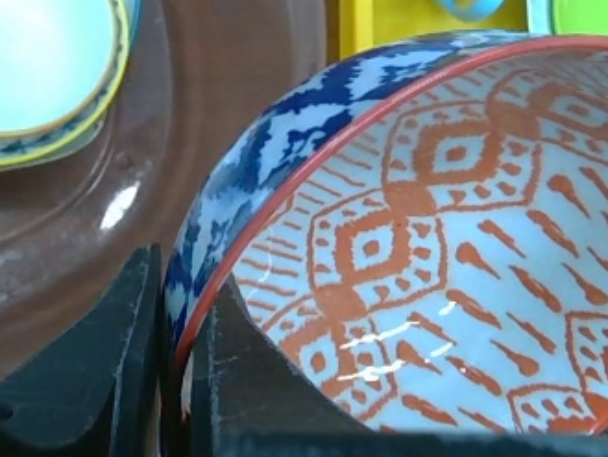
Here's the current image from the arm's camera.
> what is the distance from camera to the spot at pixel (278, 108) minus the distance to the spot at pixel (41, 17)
-174 millimeters.
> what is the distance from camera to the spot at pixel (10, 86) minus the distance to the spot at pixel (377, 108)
174 millimeters.
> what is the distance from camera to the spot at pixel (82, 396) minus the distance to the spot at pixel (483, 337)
-102 millimeters.
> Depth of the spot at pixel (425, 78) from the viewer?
108 millimeters.
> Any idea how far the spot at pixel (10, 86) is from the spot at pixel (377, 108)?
222 millimeters.
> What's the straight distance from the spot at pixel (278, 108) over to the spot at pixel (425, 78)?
25 millimeters.
